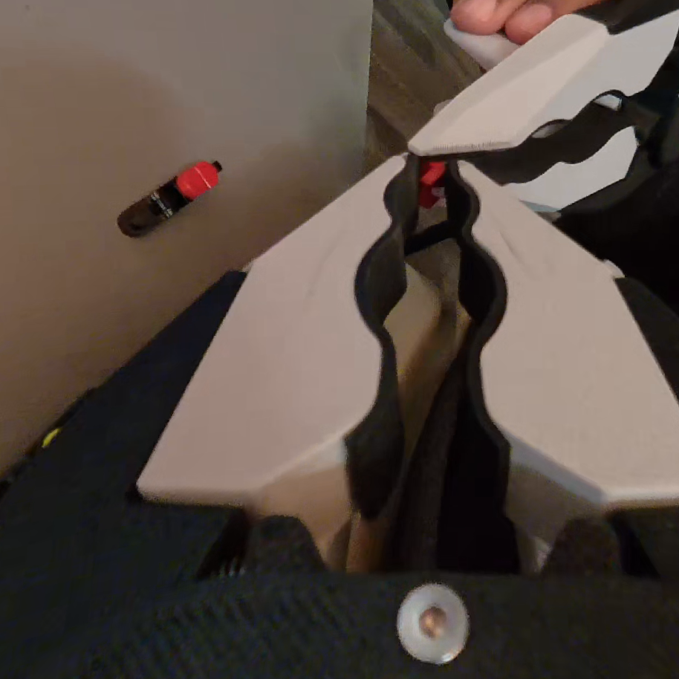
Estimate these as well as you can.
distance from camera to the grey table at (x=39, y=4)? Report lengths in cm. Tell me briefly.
Roughly 16.1 cm from the viewpoint.
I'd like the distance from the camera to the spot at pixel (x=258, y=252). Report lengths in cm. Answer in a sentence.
The spot at pixel (x=258, y=252) sits about 19.9 cm away.
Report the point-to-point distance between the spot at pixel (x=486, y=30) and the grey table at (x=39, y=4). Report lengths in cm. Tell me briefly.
Approximately 12.7 cm.
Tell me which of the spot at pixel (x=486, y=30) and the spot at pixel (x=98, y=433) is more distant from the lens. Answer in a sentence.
The spot at pixel (x=486, y=30) is further away.
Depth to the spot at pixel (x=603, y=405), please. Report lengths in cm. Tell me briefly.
Estimated at 7.2 cm.
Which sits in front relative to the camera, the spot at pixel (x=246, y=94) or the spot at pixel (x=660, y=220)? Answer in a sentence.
The spot at pixel (x=246, y=94) is the nearer one.
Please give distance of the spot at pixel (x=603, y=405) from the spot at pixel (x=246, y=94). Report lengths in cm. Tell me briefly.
Roughly 18.3 cm in a straight line.
